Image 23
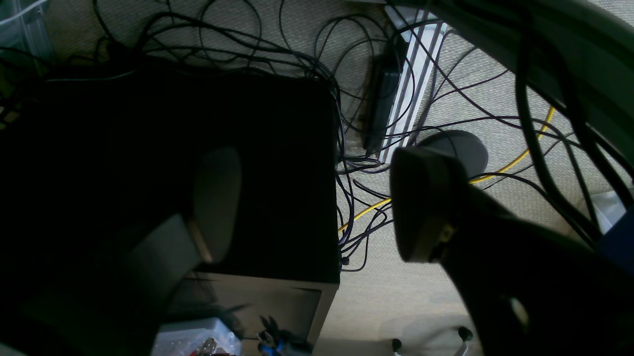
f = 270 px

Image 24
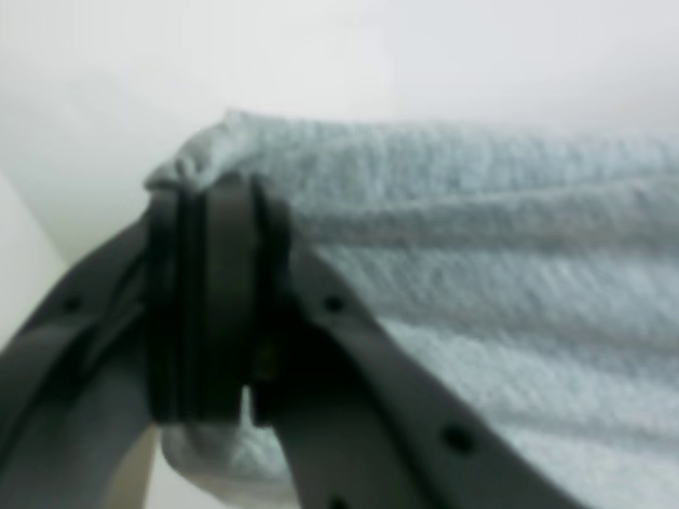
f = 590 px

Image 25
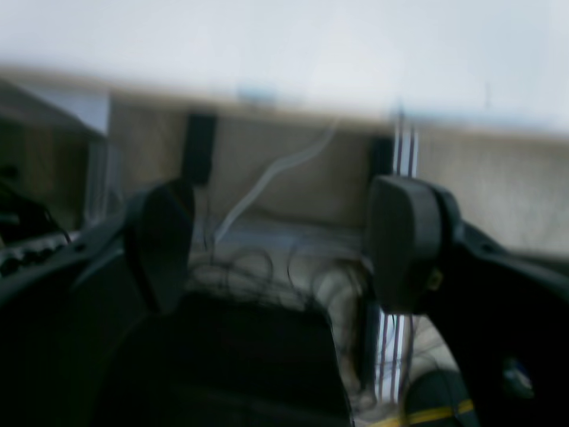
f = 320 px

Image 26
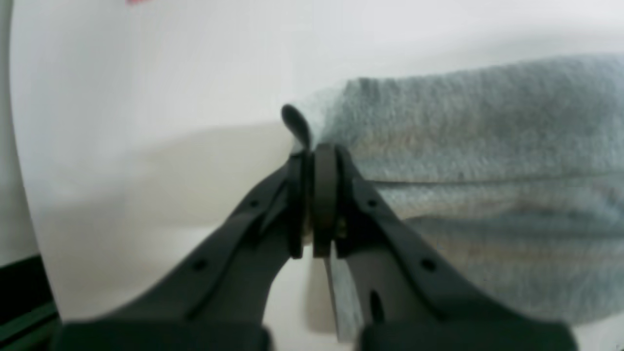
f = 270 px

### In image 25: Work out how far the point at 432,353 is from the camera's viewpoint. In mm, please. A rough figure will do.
about 828 millimetres

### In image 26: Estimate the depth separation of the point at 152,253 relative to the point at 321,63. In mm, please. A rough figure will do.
about 41 millimetres

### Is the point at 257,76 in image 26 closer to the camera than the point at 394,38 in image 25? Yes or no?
no

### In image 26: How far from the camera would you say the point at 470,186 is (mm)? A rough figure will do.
about 166 millimetres

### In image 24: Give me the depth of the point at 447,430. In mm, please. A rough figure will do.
about 69 millimetres

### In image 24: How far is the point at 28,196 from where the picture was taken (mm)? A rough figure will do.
about 653 millimetres

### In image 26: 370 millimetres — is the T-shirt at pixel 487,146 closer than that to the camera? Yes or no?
yes

